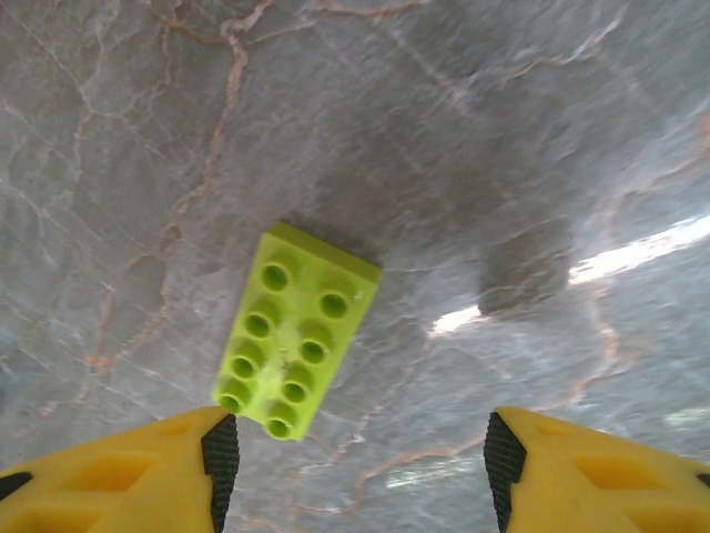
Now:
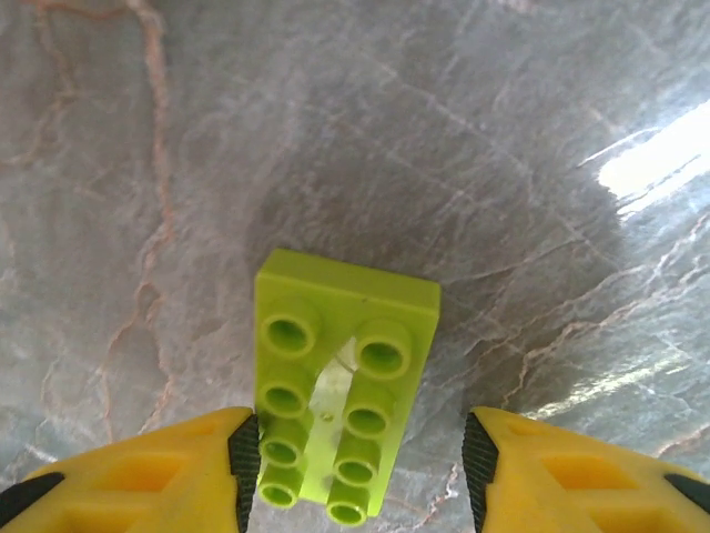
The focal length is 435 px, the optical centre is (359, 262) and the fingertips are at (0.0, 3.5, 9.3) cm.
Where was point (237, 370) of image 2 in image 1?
[223, 306]
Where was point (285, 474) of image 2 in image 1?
[241, 388]
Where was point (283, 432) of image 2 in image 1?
[249, 352]
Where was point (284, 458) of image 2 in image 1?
[245, 372]
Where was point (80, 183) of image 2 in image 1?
[150, 142]
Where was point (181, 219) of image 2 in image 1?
[217, 185]
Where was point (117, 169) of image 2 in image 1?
[182, 139]
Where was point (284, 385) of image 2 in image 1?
[261, 315]
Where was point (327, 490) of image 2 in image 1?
[268, 411]
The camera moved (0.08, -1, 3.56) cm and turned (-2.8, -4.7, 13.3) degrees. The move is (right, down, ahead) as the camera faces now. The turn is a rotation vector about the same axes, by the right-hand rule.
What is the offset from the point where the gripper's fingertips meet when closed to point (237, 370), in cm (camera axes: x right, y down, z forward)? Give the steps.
Same point in image 1: (223, 306)
Lens distortion: small
Without the rotation = (223, 306) rotated by (2.8, 4.7, -13.3) degrees = (272, 309)
Disparity in y = 309 − 370 = -61 px
Pixels from centre = 309 − 262 = 47 px
Depth = (focal length × move down − pixels from centre × move ahead) ÷ disparity = (435 × (-1) − 47 × 3.56) ÷ (-61) = (-435 − 167.32) ÷ (-61) = -602.32 ÷ (-61) = 9.9 cm
Right of the camera = (x − centre x) × depth ÷ focal length = (237 − 359) × 9.9 ÷ 435 = -2.8 cm
Down from the camera = (y − centre y) × depth ÷ focal length = (370 − 262) × 9.9 ÷ 435 = 2.5 cm
Offset = (right, down, depth) − fingertips = (-2.8, 2.5, 9.9) − (0.0, 3.5, 9.3) = (-2.8, -1.0, 0.6) cm
Between the fingers? maybe
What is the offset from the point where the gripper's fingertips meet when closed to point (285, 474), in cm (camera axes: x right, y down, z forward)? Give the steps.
Same point in image 1: (241, 388)
Lens distortion: small
Without the rotation = (241, 388) rotated by (2.8, 4.7, -13.3) degrees = (308, 383)
Disparity in y = 383 − 474 = -91 px
Pixels from centre = 383 − 262 = 121 px
Depth = (focal length × move down − pixels from centre × move ahead) ÷ disparity = (435 × (-1) − 121 × 3.56) ÷ (-91) = (-435 − 430.76) ÷ (-91) = -865.76 ÷ (-91) = 9.5 cm
Right of the camera = (x − centre x) × depth ÷ focal length = (285 − 359) × 9.5 ÷ 435 = -1.6 cm
Down from the camera = (y − centre y) × depth ÷ focal length = (474 − 262) × 9.5 ÷ 435 = 4.6 cm
Offset = (right, down, depth) − fingertips = (-1.6, 4.6, 9.5) − (0.0, 3.5, 9.3) = (-1.6, 1.1, 0.2) cm
Between the fingers? maybe
